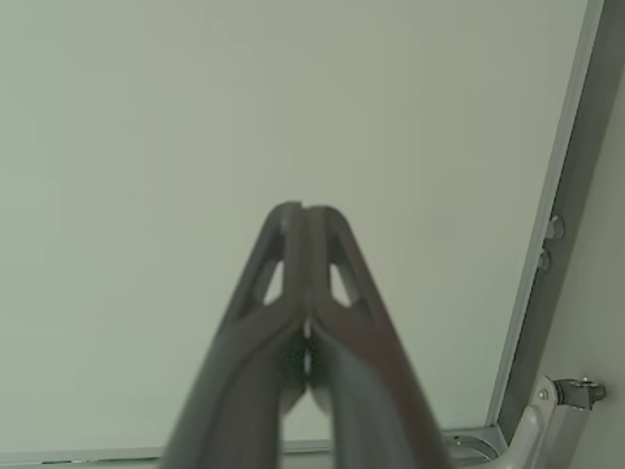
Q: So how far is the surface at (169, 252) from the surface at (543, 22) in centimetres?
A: 55.4cm
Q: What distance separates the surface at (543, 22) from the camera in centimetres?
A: 73.9cm
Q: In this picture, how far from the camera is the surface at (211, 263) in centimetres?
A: 88.0cm
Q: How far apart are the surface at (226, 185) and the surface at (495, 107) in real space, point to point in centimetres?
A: 35.2cm
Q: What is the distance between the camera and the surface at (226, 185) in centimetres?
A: 81.6cm
